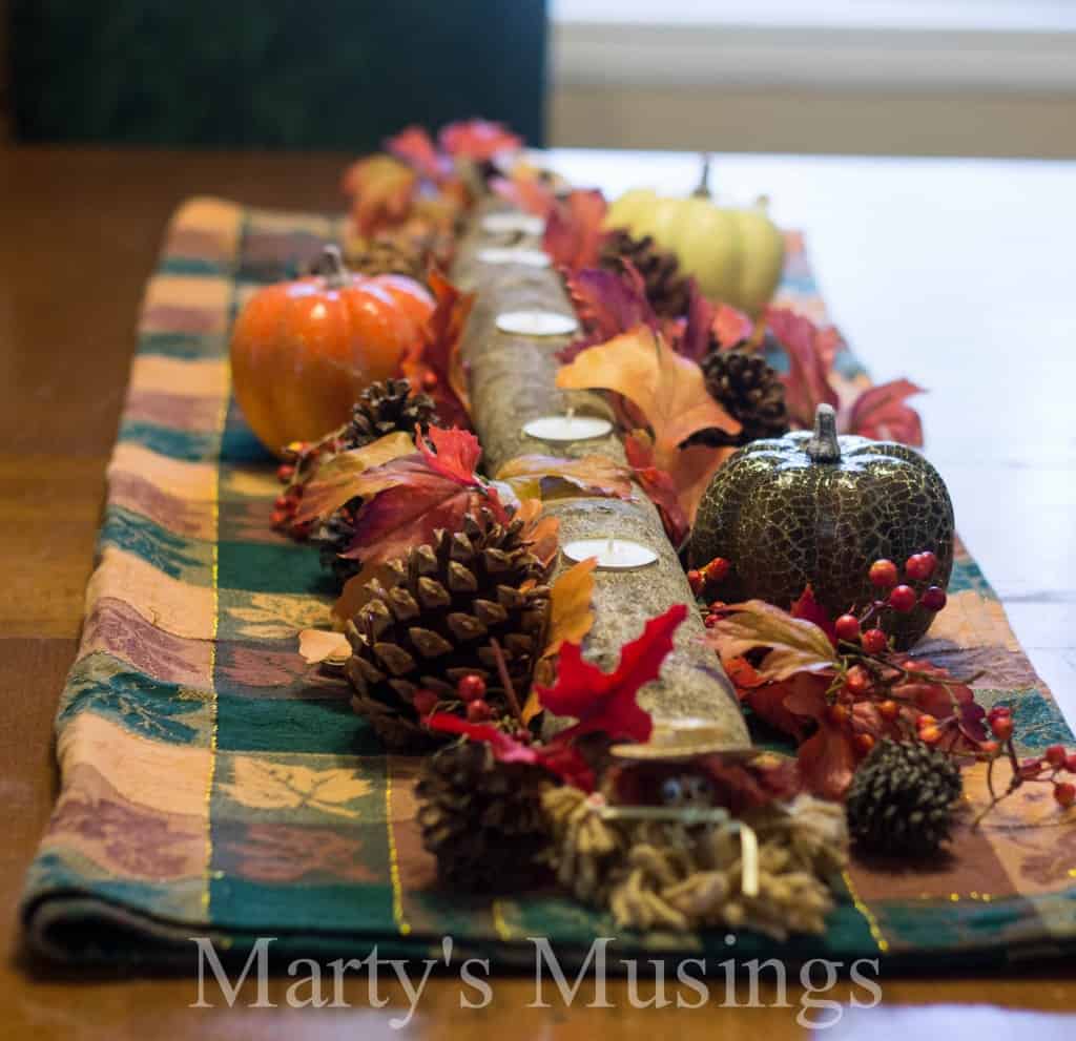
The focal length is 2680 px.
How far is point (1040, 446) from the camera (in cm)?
132.6
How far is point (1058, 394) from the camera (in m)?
1.416
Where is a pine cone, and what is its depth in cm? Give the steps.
Position in the image: (448, 628)
Edge pixels: (366, 716), (525, 542)
Size in pixels = √((525 - 366)² + (716 - 542)²) = 236 px
Physical size ≈ 8.5 cm
Depth = focal length · physical size / size in pixels = 2680 · 8.5 / 236 = 96.5 cm
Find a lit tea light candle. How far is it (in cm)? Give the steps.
Position in the image: (567, 428)
Edge pixels: (523, 428), (612, 427)
Size in pixels = √((612 - 523)² + (428 - 427)²) = 89 px
Physical size ≈ 3.7 cm
Depth = focal length · physical size / size in pixels = 2680 · 3.7 / 89 = 111.4 cm
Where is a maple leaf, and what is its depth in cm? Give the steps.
Position in the image: (652, 389)
Edge pixels: (588, 350), (737, 432)
Size in pixels = √((737 - 588)² + (432 - 350)²) = 170 px
Physical size ≈ 7.2 cm
Depth = focal length · physical size / size in pixels = 2680 · 7.2 / 170 = 113.5 cm
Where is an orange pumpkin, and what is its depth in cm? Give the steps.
Position in the image: (319, 348)
Edge pixels: (242, 408), (410, 278)
Size in pixels = √((410 - 242)² + (408 - 278)²) = 212 px
Physical size ≈ 9.9 cm
Depth = focal length · physical size / size in pixels = 2680 · 9.9 / 212 = 125.2 cm
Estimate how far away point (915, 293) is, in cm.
161.8
